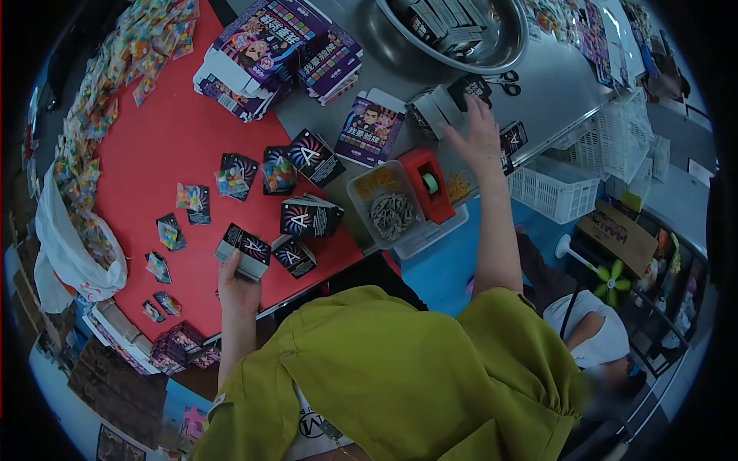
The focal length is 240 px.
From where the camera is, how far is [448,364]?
0.557 ft

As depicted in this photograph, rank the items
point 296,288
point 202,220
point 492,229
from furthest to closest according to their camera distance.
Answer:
point 296,288, point 202,220, point 492,229

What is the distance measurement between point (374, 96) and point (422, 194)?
20.6 cm

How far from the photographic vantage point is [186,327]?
51.8 centimetres

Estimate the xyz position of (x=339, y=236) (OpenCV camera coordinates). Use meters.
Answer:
(-0.053, 0.013, 0.491)

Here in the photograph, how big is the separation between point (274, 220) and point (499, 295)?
0.412 metres

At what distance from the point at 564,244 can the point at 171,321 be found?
8.822ft

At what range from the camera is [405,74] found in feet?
1.434

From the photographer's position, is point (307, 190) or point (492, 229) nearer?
point (492, 229)

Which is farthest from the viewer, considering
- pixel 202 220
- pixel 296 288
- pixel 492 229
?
pixel 296 288

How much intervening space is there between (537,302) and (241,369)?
1351 mm

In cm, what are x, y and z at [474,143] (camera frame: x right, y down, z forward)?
(17.0, -13.4, 32.0)

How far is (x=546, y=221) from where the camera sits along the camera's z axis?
1476 mm

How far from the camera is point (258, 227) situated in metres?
0.445

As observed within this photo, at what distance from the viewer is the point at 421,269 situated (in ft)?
4.184

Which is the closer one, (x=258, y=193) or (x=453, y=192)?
(x=258, y=193)

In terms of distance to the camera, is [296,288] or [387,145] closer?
[387,145]

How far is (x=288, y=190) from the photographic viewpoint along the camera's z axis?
0.439m

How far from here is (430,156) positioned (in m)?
0.401

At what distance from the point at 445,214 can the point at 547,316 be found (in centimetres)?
96.4

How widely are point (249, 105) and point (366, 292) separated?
15.11 inches

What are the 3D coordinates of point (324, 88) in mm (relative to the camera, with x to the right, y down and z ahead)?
(-62, -219, 313)

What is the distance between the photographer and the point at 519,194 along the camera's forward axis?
101.9 centimetres
